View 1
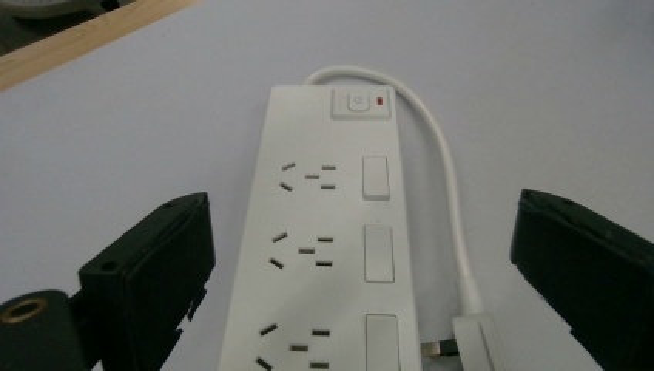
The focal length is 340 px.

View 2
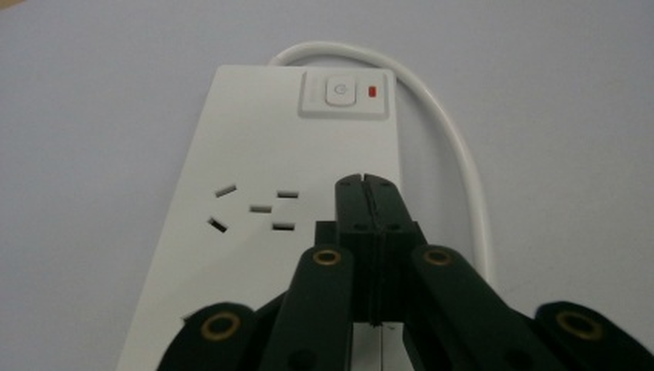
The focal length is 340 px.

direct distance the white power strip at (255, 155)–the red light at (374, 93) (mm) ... 59
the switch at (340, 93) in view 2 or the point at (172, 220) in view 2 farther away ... switch at (340, 93) in view 2
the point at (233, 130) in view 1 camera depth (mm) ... 245
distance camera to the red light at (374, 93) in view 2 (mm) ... 148
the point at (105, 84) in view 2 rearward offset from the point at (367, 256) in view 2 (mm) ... 114
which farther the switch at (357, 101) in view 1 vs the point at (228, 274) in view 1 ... switch at (357, 101) in view 1
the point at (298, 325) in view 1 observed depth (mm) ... 149
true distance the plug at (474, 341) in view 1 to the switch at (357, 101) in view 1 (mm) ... 150
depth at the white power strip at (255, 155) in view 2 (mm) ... 133
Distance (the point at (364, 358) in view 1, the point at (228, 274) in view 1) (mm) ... 89
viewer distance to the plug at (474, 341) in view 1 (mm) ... 136
